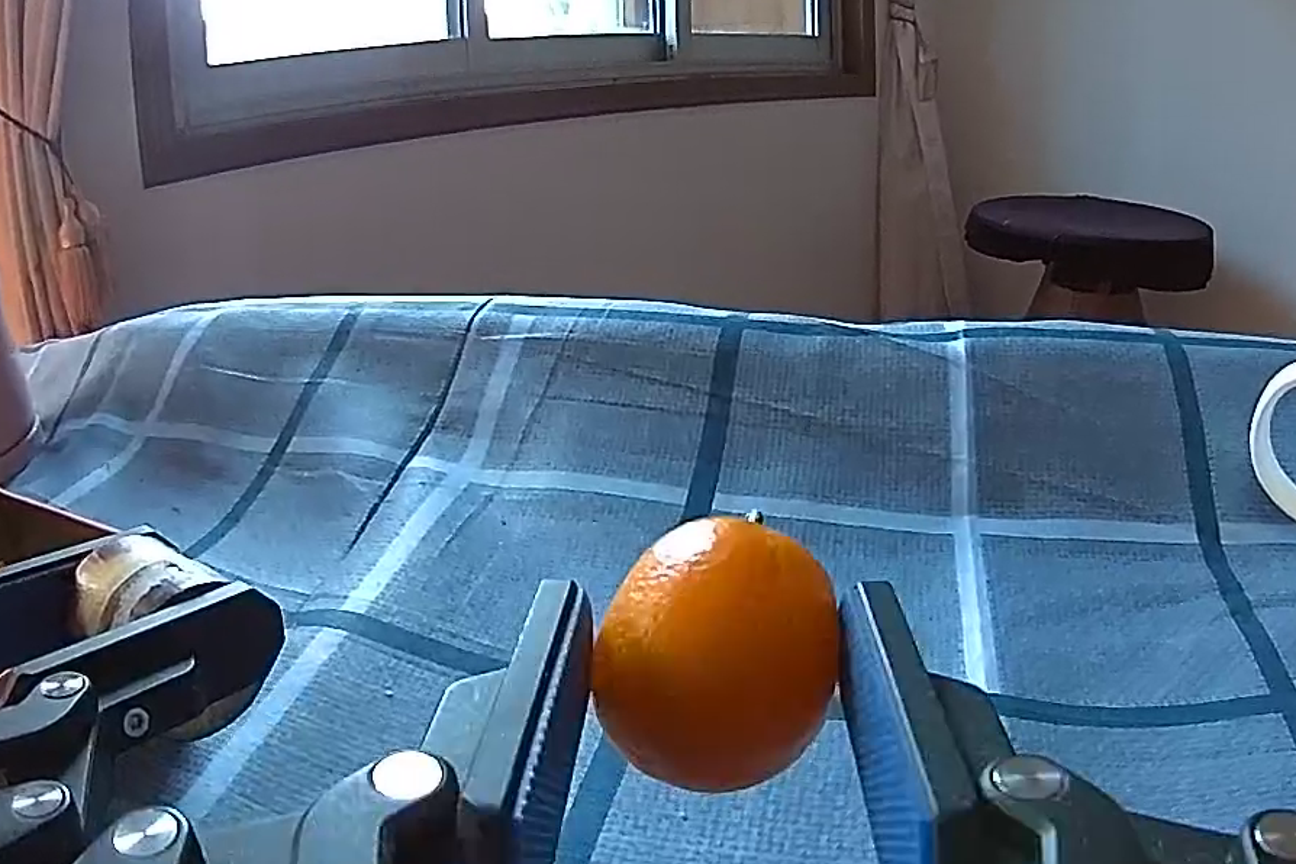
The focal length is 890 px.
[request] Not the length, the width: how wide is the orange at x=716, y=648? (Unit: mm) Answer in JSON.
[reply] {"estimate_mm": 33}
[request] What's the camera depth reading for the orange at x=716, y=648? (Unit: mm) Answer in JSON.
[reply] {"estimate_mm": 110}
